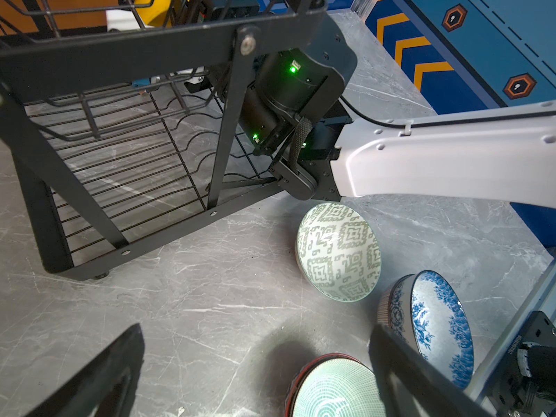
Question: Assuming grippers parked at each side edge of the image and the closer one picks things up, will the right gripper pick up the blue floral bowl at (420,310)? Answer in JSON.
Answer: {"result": "yes"}

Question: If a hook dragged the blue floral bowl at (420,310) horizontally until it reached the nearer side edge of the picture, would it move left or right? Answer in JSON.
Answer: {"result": "right"}

